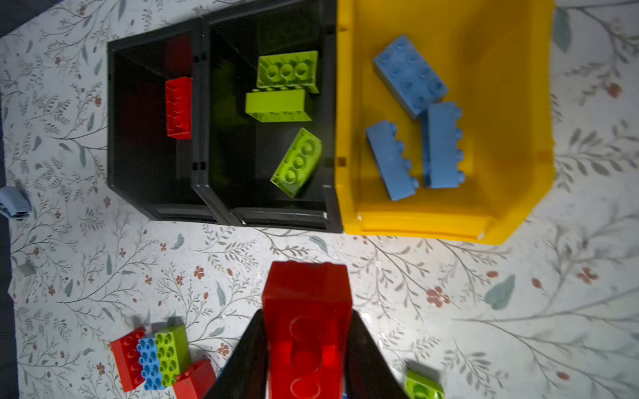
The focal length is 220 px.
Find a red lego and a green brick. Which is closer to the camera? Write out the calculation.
Red lego: pixel (123, 346), depth ≈ 29.7 cm
Green brick: pixel (298, 164), depth ≈ 23.9 cm
Depths: 23.9 < 29.7
Closer: green brick
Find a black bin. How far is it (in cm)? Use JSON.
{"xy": [249, 31], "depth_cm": 19.9}
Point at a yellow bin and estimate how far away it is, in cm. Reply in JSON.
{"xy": [482, 42], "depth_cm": 18.1}
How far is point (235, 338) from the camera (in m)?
0.278
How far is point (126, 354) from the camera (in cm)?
29.6
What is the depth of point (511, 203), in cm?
14.5
